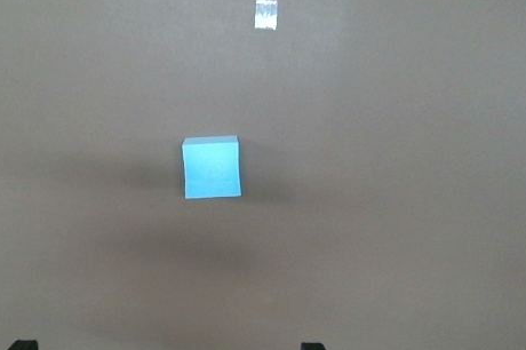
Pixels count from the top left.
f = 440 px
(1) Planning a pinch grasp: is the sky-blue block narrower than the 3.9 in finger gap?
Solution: Yes
